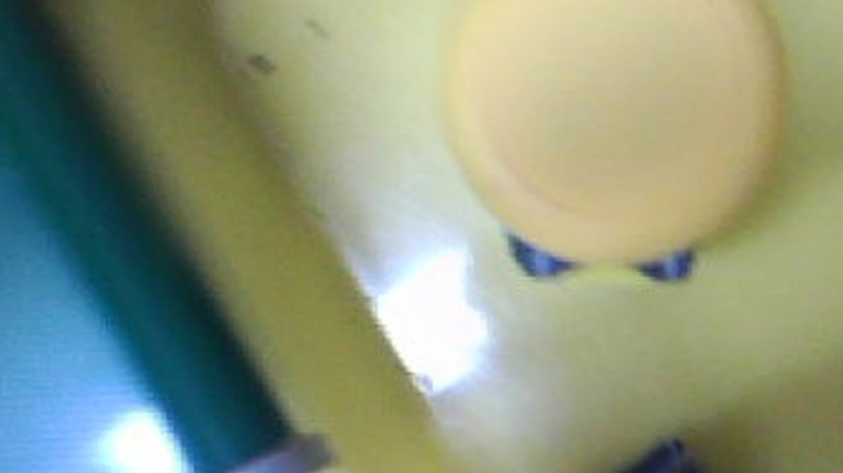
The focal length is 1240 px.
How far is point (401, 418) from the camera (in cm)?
20.7
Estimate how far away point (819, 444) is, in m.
0.207
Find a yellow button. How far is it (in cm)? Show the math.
Pixel: (617, 54)
Opposite edges: (446, 88), (781, 88)
Span in pixels = 781 - 446 = 335 px
Real span ≈ 3.7 cm
Distance = focal length · real span / span in pixels = 1240 · 3.7 / 335 = 13.7 cm
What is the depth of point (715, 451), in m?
0.208
